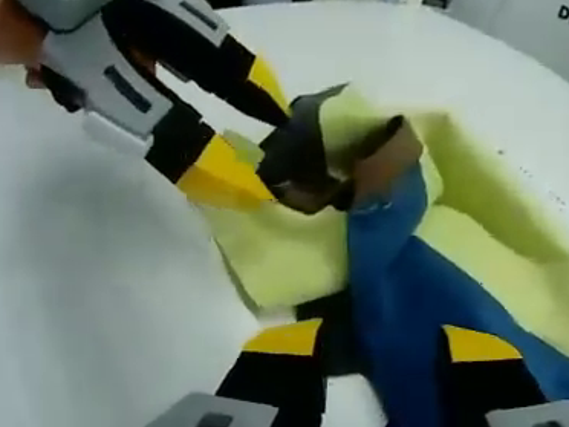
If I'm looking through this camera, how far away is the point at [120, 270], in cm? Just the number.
16.7
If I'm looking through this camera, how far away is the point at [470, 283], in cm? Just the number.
13.1
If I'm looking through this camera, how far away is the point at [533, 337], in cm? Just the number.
11.4
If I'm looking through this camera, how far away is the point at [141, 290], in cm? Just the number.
16.0
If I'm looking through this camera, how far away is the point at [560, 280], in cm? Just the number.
12.0
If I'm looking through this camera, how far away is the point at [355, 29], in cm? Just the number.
46.2
